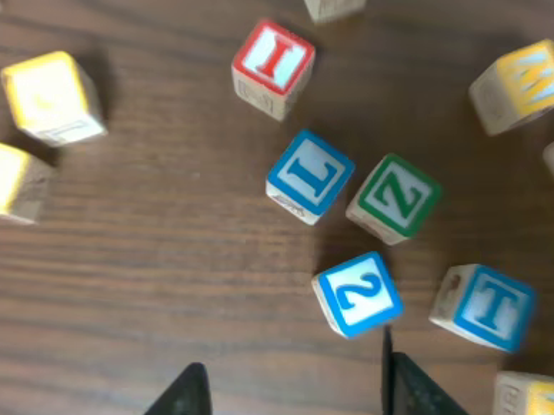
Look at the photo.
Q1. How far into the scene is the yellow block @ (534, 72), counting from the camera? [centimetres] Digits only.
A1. 21.9

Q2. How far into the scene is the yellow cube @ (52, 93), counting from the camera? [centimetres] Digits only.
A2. 20.6

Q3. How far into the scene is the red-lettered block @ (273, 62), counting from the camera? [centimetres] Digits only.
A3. 21.4

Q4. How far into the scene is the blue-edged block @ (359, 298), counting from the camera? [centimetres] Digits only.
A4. 20.1

